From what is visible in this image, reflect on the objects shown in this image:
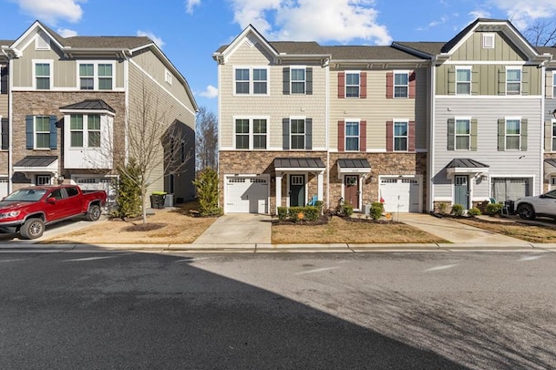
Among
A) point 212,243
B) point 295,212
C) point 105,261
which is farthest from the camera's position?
point 295,212

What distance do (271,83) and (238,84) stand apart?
1931 mm

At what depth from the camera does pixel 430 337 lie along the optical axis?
12.0 feet

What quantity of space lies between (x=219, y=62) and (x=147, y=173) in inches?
317

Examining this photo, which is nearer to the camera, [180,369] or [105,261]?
[180,369]

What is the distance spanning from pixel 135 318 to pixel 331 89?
16.2 meters

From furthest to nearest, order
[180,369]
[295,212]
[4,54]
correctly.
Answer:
1. [4,54]
2. [295,212]
3. [180,369]

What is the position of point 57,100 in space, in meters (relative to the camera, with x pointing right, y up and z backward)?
(-12.79, 4.90, -16.29)

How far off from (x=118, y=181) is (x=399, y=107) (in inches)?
670

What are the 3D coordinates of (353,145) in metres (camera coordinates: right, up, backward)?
(4.61, 2.44, -17.33)

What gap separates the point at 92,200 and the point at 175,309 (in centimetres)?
1194

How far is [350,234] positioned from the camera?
420 inches

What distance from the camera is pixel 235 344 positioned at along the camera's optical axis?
3.50 m

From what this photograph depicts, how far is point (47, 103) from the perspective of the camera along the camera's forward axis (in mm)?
16256

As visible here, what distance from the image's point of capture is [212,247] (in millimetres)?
8956

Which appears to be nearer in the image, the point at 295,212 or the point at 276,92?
the point at 295,212

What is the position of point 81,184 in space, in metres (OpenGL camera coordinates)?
(-11.48, 0.03, -16.39)

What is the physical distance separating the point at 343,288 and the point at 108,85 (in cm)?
1751

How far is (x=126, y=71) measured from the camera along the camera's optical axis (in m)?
16.4

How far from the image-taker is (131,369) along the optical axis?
3.02 m

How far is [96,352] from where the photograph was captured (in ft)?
10.9

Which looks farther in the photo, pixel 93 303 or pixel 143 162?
pixel 143 162

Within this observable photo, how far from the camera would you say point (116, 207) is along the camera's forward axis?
1610 centimetres
